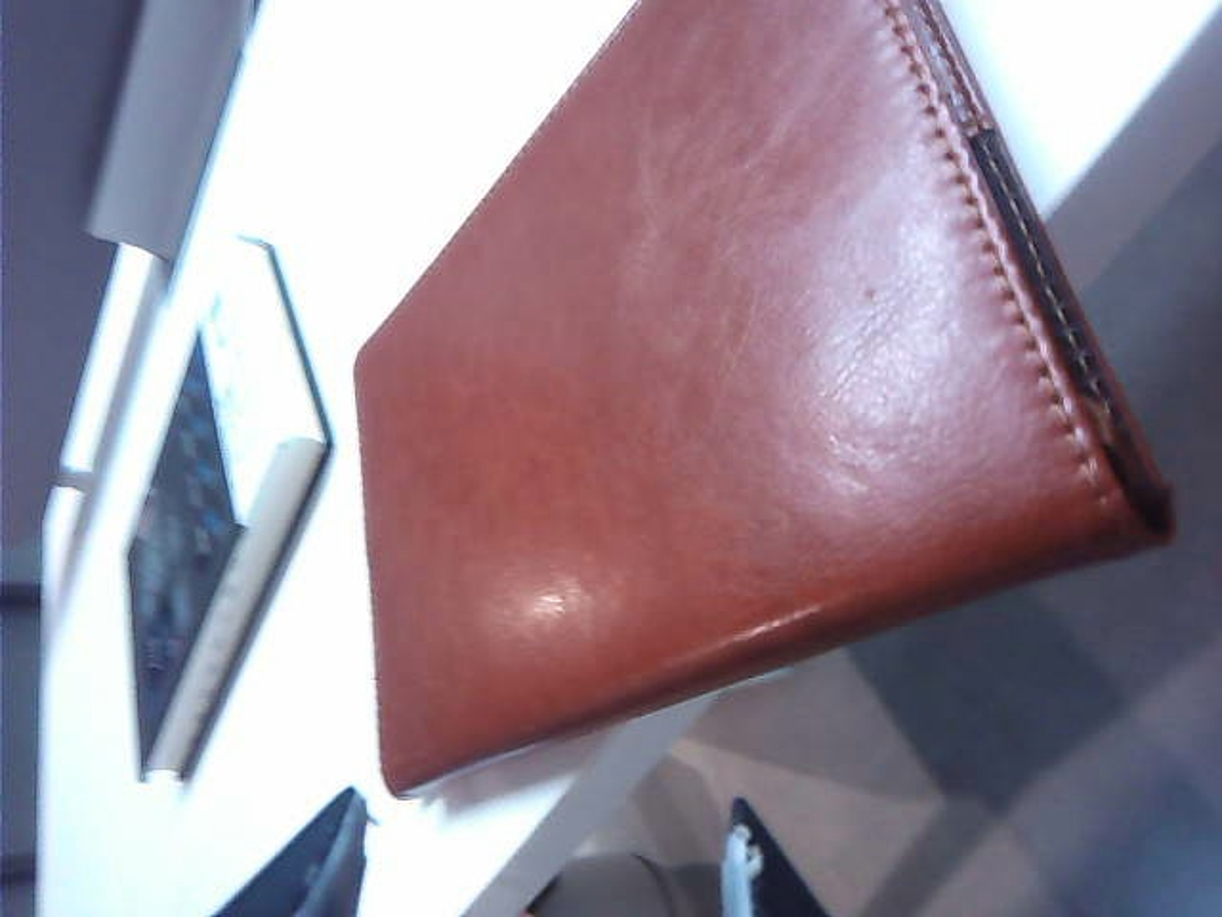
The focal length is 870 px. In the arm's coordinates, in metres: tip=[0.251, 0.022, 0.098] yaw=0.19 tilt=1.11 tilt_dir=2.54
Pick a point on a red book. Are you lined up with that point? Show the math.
Red book: pixel (764, 365)
Going straight down, the gripper lands at: (884, 747)
Offset right in the image ≈ -0.023 m
Offset up in the image ≈ 0.061 m
Image right, in the arm's axes = (cos(yaw), sin(yaw)) = (cos(0.19), sin(0.19)) = (0.982, 0.189)
Image up, in the arm's axes = (-sin(yaw), cos(yaw)) = (-0.189, 0.982)
Move = offset right * image right + offset up * image up = -0.023 * (0.982, 0.189) + 0.061 * (-0.189, 0.982) = (-0.034, 0.056) m
Goal = tip + move = (0.251, 0.022) + (-0.034, 0.056) = (0.217, 0.078) m
Distance to move = sqrt((-0.034)^2 + 0.056^2) = 0.066 m
Lined up (within 0.02 m)? 0.066 >= 0.02, so no
